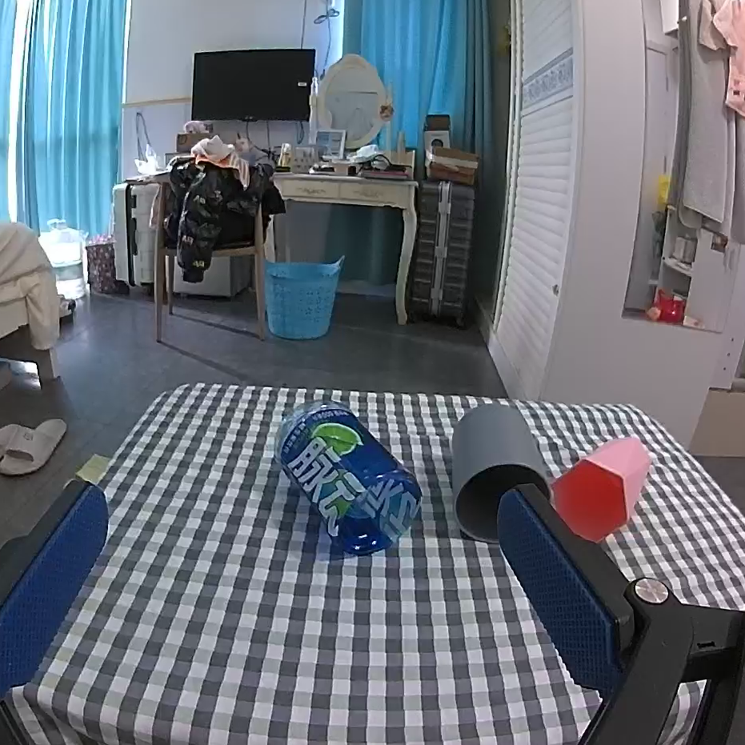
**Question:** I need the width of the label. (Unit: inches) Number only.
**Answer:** 2.3

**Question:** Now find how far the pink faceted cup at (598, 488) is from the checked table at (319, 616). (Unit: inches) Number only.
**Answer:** 8.5

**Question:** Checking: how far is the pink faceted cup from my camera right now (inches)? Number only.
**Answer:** 11.8

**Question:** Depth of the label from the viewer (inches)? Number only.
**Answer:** 11.6

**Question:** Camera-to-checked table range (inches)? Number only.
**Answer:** 10.2

